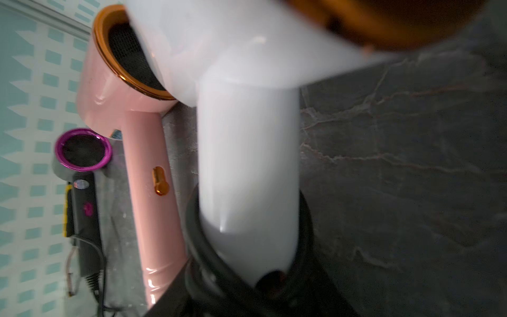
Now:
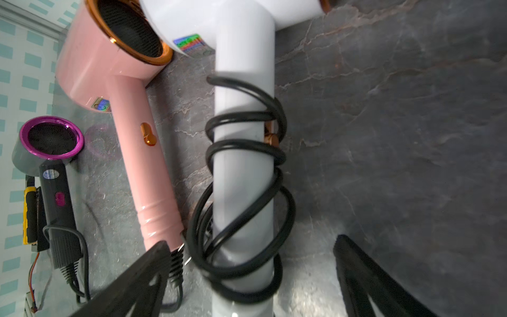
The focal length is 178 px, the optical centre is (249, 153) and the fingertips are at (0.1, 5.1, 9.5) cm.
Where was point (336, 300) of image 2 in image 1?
out of view
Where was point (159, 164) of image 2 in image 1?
[170, 218]
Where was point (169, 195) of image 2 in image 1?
[178, 255]
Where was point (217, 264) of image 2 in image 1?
out of view
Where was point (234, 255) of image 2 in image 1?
out of view
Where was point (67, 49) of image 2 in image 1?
[82, 80]
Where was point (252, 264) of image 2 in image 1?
out of view
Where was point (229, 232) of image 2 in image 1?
out of view
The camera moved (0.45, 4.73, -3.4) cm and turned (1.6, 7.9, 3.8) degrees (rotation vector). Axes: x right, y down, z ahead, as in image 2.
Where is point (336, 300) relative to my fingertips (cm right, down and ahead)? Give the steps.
Match in image 1: out of view, so can't triangulate
Estimated depth ≈ 10.4 cm
Right of the camera ≈ 5.1 cm
Down from the camera ≈ 8.0 cm
From the fingertips = (right, down, depth) − fingertips = (5.1, 8.0, 10.4) − (0.1, 5.1, 9.5) = (5.0, 2.9, 0.9) cm
Is that point where the fingertips would close? no
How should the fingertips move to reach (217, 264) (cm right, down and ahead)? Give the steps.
Match in image 1: out of view, so can't triangulate
Estimated depth ≈ 8.7 cm
Right of the camera ≈ -1.6 cm
Down from the camera ≈ 5.1 cm
From the fingertips = (right, down, depth) − fingertips = (-1.6, 5.1, 8.7) − (0.1, 5.1, 9.5) = (-1.7, 0.0, -0.8) cm
Is that point where the fingertips would close? yes
